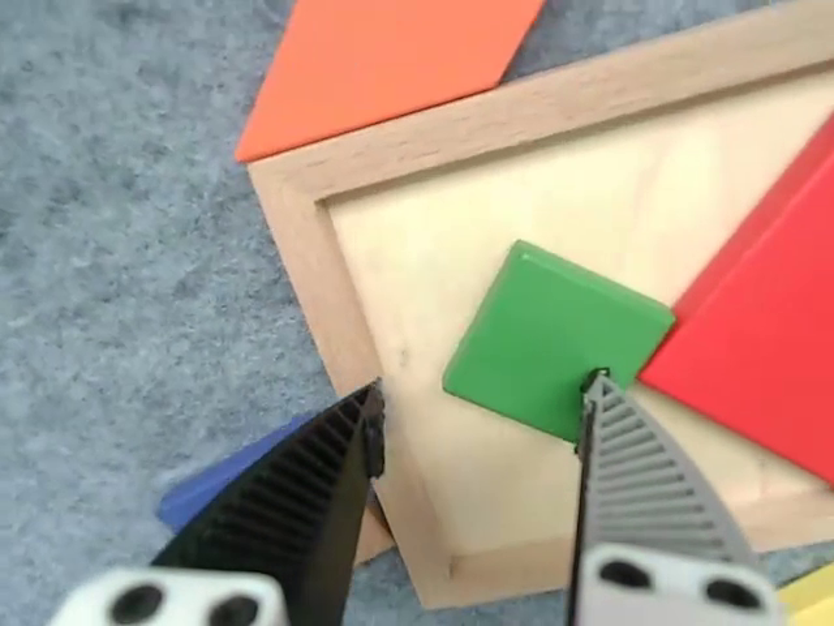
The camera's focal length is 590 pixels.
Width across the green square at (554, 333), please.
Side to side, the width of the green square at (554, 333) is about 0.035 m.
